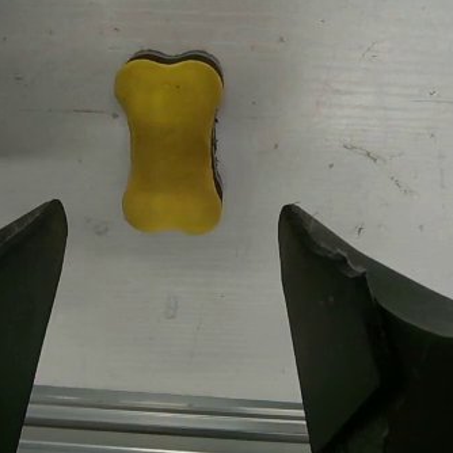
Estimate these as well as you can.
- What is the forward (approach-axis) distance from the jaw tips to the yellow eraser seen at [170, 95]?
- Close to 0.059 metres.
